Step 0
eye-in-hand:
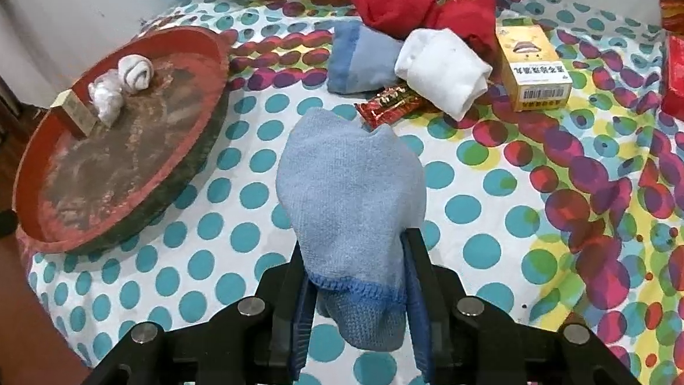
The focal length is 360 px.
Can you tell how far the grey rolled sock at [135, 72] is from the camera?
37.2 centimeters
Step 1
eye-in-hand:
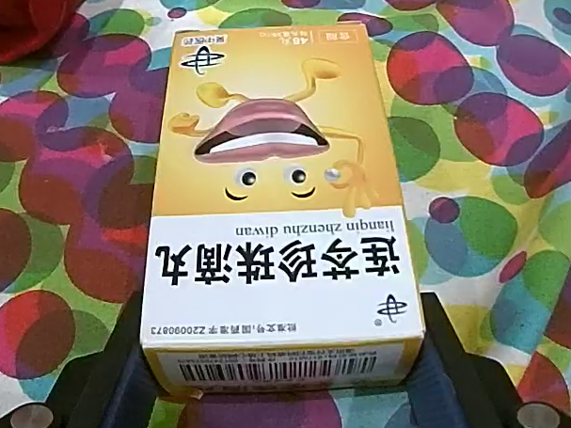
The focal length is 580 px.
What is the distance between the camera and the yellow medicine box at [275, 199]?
11.4 centimeters
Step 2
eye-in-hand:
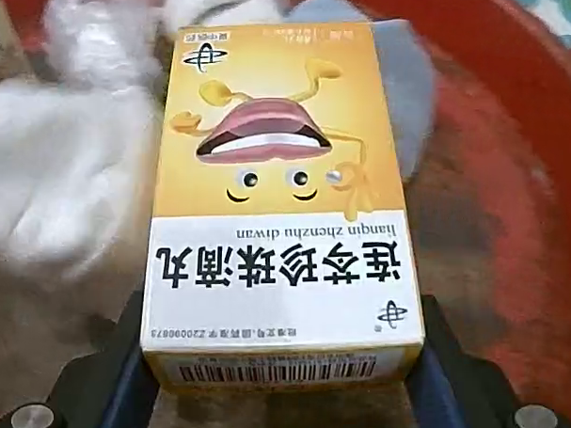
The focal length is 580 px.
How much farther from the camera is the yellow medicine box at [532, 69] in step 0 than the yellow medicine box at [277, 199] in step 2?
15.1 centimeters
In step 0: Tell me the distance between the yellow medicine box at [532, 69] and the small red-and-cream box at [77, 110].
50.1 centimeters
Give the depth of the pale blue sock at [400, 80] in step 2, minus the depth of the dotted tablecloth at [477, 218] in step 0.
-5.0 centimeters
